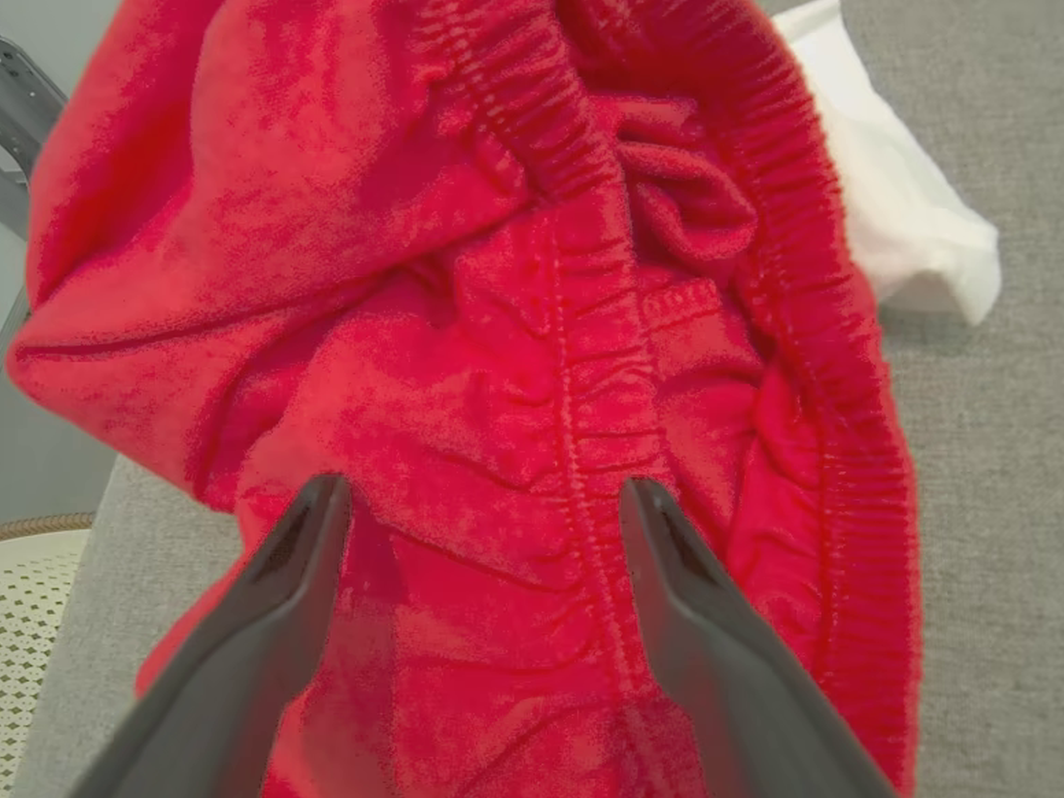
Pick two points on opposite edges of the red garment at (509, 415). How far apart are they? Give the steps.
Real size ≈ 13.5 cm
Edge pixels: (179, 485), (878, 337)
Size in pixels = √((878 - 179)² + (485 - 337)²) = 714 px
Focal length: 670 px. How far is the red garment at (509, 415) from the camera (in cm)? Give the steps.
Depth = focal length × real size / size in pixels = 670 × 13.5 / 714 = 12.7 cm
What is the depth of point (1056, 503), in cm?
13.7
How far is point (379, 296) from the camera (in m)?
0.123
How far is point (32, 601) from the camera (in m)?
0.545
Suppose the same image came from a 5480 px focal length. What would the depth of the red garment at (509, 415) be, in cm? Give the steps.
Depth = focal length × real size / size in pixels = 5480 × 13.5 / 714 = 103.6 cm
